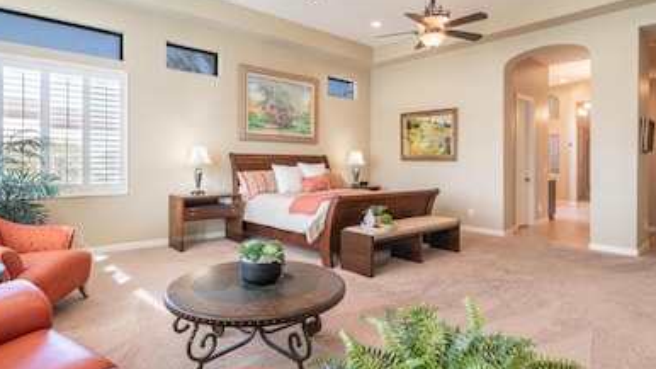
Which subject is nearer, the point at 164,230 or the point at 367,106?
the point at 164,230

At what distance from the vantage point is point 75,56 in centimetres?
451

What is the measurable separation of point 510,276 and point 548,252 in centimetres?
134

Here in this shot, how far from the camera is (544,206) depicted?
7592 mm

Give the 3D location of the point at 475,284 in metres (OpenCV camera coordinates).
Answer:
(1.38, 0.92, 3.69)

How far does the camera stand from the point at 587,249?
5.11 meters

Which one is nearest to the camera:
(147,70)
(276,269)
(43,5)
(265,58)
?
(276,269)

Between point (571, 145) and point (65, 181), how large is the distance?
1067cm

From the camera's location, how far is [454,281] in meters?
3.78

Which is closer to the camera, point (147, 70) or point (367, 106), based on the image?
point (147, 70)

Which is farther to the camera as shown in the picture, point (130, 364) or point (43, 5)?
point (43, 5)

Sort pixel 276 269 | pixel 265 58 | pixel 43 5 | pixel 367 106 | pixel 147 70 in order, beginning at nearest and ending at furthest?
1. pixel 276 269
2. pixel 43 5
3. pixel 147 70
4. pixel 265 58
5. pixel 367 106

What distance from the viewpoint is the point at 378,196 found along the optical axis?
4.49 m

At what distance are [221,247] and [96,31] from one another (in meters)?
3.13

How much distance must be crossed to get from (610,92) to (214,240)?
5642 millimetres

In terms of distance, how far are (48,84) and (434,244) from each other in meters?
5.05

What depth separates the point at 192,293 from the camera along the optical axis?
215 cm

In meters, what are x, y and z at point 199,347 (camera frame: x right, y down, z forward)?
(-0.80, 1.01, 2.49)

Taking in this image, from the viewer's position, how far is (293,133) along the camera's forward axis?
664 centimetres

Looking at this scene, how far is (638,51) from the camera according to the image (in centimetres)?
462

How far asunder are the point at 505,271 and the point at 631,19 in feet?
11.5

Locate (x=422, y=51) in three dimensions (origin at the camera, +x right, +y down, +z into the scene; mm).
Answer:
(1656, -2340, 6634)

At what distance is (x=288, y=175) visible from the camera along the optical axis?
5.89 metres
